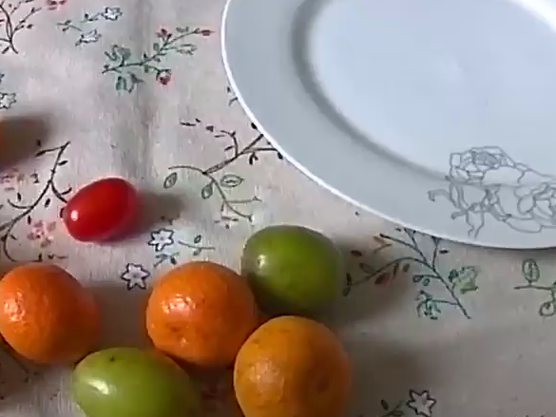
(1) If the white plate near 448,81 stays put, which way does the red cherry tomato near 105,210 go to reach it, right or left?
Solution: right
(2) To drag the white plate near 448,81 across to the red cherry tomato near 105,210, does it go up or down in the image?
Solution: down
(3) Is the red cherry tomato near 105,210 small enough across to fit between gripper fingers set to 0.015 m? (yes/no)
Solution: no
